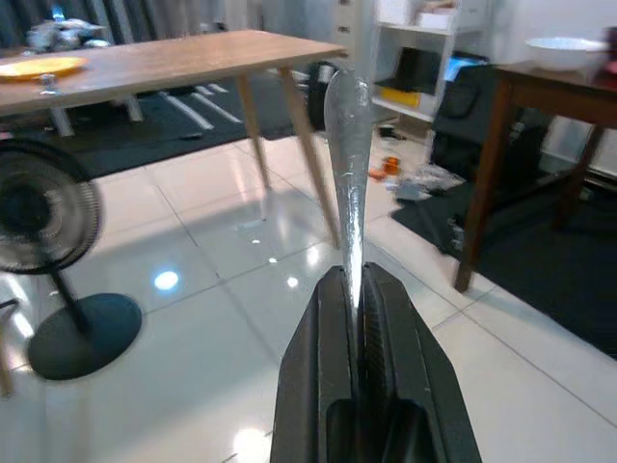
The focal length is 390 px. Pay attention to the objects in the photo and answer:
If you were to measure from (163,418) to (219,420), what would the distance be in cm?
12.4

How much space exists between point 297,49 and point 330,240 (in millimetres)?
621

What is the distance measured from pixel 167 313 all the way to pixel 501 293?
37.92 inches

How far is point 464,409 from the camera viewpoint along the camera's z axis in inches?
2.59

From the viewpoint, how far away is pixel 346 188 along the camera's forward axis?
109 millimetres

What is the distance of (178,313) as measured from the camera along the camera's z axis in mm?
1087

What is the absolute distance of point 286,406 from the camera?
0.067m

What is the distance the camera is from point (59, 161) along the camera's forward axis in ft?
2.776

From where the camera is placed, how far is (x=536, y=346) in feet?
3.213

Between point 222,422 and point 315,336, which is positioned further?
point 222,422

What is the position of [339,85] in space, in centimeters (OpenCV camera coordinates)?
(1.0, -4.5, 12.4)

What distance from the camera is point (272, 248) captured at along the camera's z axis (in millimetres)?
1313

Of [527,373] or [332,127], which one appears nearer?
[332,127]

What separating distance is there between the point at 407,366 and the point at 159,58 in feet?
3.523

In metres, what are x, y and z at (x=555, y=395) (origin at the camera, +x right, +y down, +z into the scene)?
(0.552, 0.377, 0.868)

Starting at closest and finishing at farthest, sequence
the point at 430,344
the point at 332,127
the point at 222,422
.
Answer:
the point at 430,344 < the point at 332,127 < the point at 222,422

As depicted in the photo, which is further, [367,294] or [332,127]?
[332,127]

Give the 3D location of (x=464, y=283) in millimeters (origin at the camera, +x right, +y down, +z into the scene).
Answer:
(445, 159, 1115)

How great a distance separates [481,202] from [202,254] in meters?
0.863

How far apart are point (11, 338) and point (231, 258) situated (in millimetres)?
624

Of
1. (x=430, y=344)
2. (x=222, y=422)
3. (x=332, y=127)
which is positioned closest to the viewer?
(x=430, y=344)

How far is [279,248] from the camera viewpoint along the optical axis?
1.312m

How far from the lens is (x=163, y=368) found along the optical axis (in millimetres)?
939
